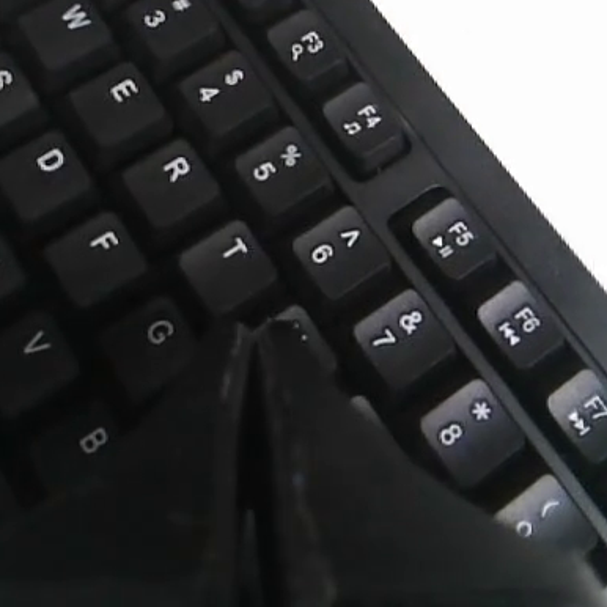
- finger alignment to the keyboard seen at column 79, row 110: left 3.2 cm, up 3.8 cm
- remaining stroke from the gripper tips to the keyboard: 4.4 cm
